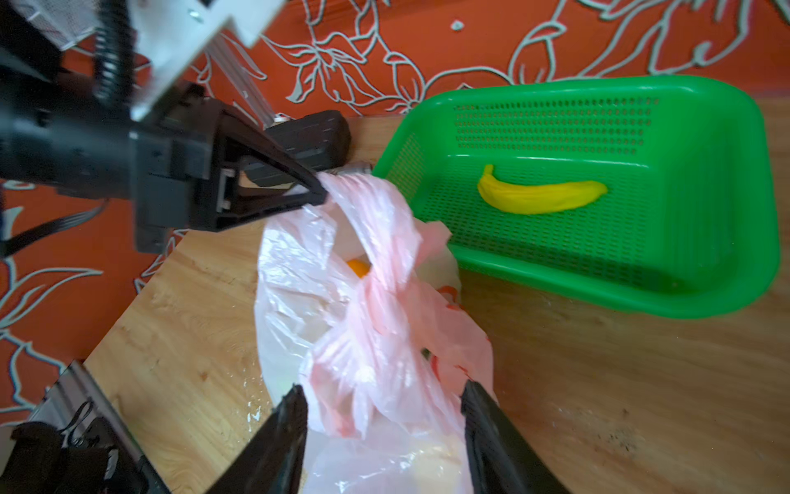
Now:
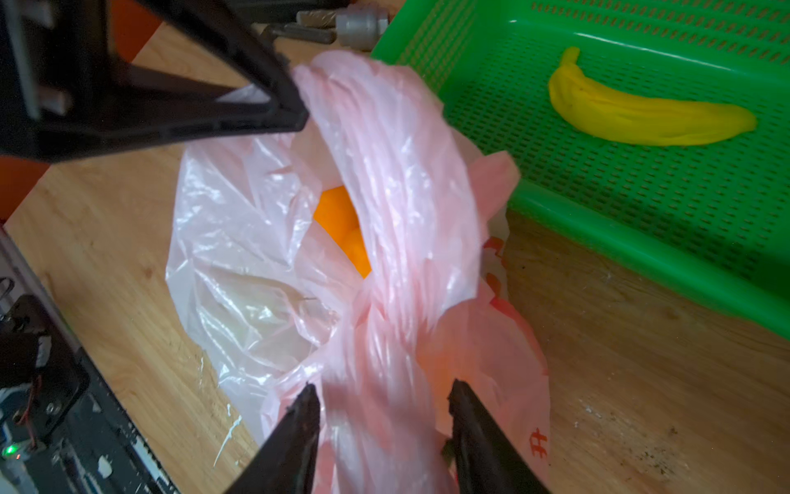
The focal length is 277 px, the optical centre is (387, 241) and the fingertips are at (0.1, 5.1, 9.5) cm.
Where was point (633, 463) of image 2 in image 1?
[604, 447]
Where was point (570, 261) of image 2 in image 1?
[520, 298]
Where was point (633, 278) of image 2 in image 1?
[566, 301]
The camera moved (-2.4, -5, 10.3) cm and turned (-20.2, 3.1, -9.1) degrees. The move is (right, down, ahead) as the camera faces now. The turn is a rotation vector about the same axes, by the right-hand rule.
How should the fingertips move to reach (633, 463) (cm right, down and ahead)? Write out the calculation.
Same point in image 1: (604, 447)
Lens distortion: small
With the camera's turn undone = (604, 447) rotated by (20.2, -3.1, 9.1) degrees = (525, 342)
Disparity in y = 342 - 463 = -121 px
Pixels from centre = 342 - 241 = 101 px
Depth = (focal length * move down - pixels from centre * move ahead) / disparity = (277 * (-5) - 101 * 10.3) / (-121) = (-1385 - 1040.3) / (-121) = -2425.3 / (-121) = 20.0 cm
Right of the camera ≈ 17.8 cm
Down from the camera ≈ 15.0 cm
Offset = (right, down, depth) - fingertips = (17.8, 15.0, 20.0) - (0.1, 5.1, 9.5) = (17.7, 9.9, 10.5) cm
Between the fingers? no
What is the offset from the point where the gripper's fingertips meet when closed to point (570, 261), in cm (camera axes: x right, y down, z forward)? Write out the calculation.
Same point in image 1: (520, 298)
Lens distortion: small
With the camera's turn undone = (520, 298) rotated by (20.2, -3.1, 9.1) degrees = (497, 218)
Disparity in x = 497 - 570 = -73 px
Pixels from centre = 497 - 387 = 110 px
Depth = (focal length * move right - pixels from centre * move ahead) / disparity = (277 * (-2.4) - 110 * 10.3) / (-73) = (-664.8 - 1133) / (-73) = -1797.8 / (-73) = 24.6 cm
Right of the camera ≈ 16.3 cm
Down from the camera ≈ 1.6 cm
Offset = (right, down, depth) - fingertips = (16.3, 1.6, 24.6) - (0.1, 5.1, 9.5) = (16.2, -3.5, 15.1) cm
Between the fingers? no
